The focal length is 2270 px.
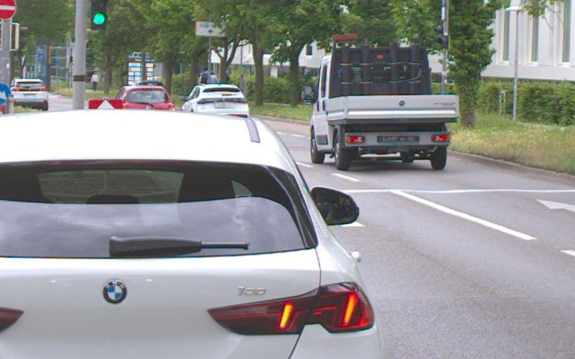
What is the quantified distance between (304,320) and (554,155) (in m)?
36.6

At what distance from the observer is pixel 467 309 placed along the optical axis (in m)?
16.5

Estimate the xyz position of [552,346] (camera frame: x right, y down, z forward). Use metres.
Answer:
(1.64, 1.02, 14.16)

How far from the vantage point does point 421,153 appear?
40509 millimetres

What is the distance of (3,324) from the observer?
654cm

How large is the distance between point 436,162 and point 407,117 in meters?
0.99

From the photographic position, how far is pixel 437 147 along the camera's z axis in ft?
133

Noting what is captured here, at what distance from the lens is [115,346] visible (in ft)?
21.6

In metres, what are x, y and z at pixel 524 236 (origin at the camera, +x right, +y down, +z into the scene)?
(2.49, 0.60, 24.11)

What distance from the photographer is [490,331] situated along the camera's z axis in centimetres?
1513

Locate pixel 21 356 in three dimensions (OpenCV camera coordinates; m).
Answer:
(-0.77, 0.51, 6.57)

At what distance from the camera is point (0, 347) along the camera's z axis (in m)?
6.57

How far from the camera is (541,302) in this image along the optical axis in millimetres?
17095

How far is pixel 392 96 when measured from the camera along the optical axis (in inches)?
1583
